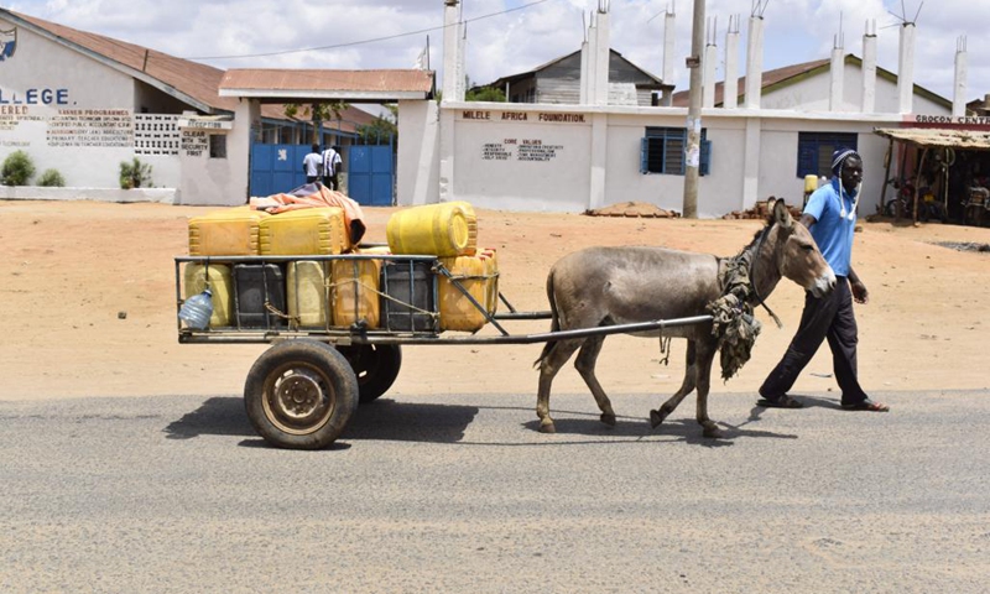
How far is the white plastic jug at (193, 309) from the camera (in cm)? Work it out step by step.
Edge pixels: (202, 290), (202, 330)
Physical size ≈ 26.7 cm
Size in the image = 330 - 290 = 40 px
Focal length ≈ 1090 px
Distance from the camera = focal length · physical size / size in the image = 1090 · 26.7 / 40 = 727.6 cm
